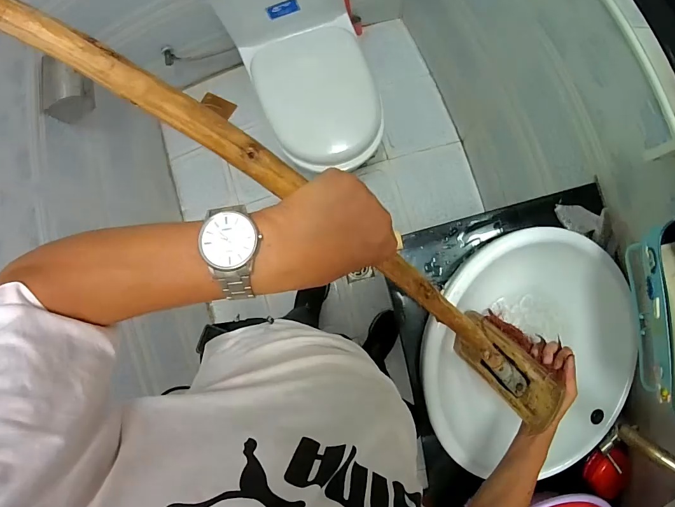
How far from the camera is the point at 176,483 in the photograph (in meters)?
0.194

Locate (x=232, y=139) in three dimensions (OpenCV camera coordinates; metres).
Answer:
(-0.070, -0.081, 0.258)

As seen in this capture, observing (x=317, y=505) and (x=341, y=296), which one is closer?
(x=317, y=505)

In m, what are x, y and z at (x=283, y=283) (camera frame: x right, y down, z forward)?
(-0.037, 0.021, 0.269)

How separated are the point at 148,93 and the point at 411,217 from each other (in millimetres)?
1302

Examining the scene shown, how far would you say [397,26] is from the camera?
1457mm

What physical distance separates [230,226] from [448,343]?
20.34 inches

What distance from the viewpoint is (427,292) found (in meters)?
0.385

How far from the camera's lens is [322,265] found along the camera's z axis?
280 millimetres

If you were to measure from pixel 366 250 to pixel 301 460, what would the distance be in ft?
0.538

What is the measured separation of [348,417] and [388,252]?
0.165 m

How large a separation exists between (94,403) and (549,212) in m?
0.759

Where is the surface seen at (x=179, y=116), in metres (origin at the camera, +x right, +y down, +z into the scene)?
(-0.100, -0.094, 0.234)

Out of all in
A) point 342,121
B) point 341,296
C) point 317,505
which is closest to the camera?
point 317,505

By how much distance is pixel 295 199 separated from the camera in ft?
0.888

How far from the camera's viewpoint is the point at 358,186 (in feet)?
0.957

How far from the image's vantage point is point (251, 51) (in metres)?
1.057

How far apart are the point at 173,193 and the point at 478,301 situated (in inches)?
47.99

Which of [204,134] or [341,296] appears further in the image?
[341,296]

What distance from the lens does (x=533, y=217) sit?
0.676 m

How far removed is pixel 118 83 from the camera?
0.681 ft

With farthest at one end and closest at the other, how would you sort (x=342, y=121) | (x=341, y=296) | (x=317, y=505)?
(x=341, y=296)
(x=342, y=121)
(x=317, y=505)
